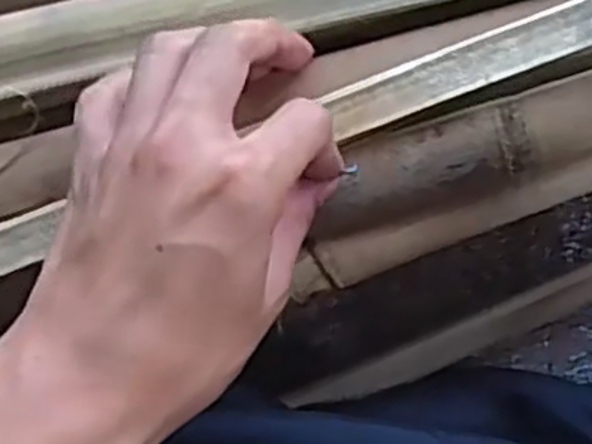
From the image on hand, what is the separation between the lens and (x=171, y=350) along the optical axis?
277 mm

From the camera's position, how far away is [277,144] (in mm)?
284

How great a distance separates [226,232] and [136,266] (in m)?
0.028

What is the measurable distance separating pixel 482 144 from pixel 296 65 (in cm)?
8.0

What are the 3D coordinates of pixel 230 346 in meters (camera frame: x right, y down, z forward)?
(-0.019, 0.041, 0.287)

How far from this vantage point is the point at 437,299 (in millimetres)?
469

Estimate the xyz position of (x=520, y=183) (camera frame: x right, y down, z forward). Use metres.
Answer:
(0.098, -0.017, 0.358)

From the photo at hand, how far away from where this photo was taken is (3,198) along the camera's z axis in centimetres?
37.2

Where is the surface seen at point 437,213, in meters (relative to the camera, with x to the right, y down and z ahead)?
(0.062, -0.004, 0.365)

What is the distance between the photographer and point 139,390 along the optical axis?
0.273 metres

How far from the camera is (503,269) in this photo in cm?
45.8

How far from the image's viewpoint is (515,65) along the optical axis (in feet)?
1.088

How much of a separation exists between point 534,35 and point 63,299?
0.196 meters

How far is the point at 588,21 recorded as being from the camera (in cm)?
32.5

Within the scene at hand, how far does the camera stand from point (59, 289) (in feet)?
0.948
